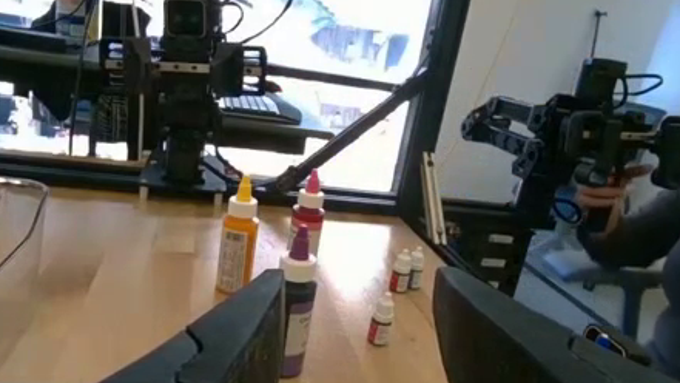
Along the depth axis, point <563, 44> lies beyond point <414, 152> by 7.5 ft.
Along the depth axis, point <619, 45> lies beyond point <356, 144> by 7.1 ft.
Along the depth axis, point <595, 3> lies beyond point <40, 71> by 6.8 ft.
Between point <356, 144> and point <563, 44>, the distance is 8.9 ft.
